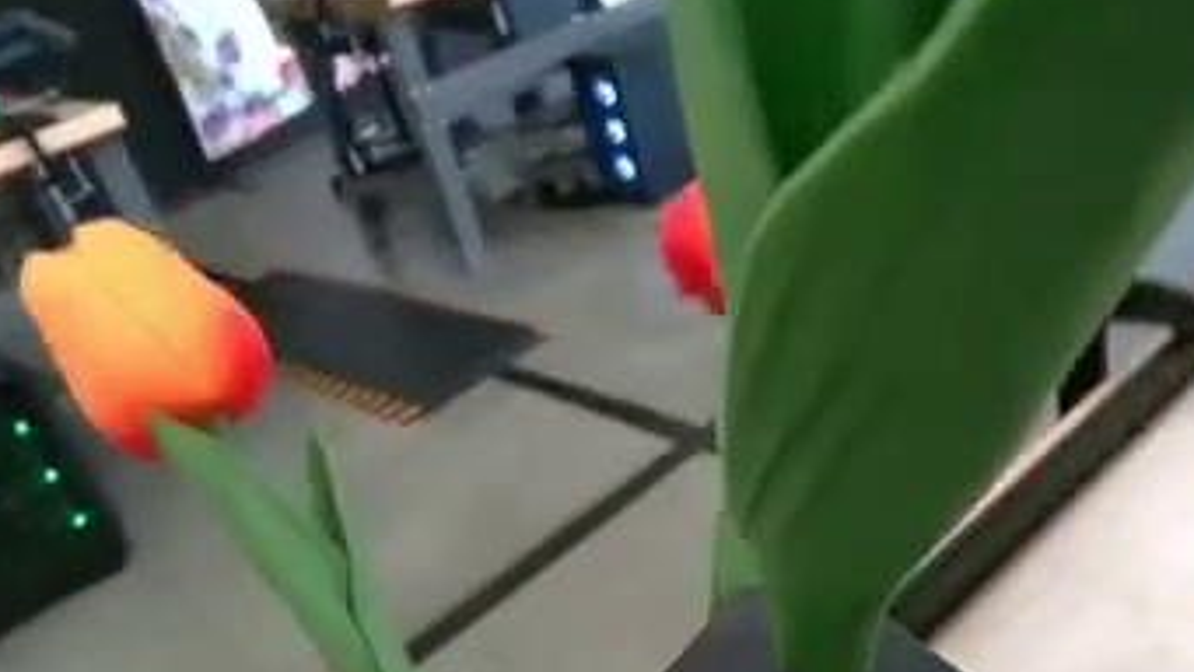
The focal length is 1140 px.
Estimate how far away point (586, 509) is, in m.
2.33
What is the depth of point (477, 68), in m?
3.21
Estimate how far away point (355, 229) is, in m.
4.18
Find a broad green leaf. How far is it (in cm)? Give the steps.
Position in the image: (950, 236)
Edges: (880, 92), (1135, 265)
Apparent size = sqrt((1135 - 880)**2 + (265 - 92)**2) = 308 px
Actual size ~ 1.9 cm
Distance from the camera = focal length * actual size / apparent size = 1140 * 1.9 / 308 = 7.0 cm
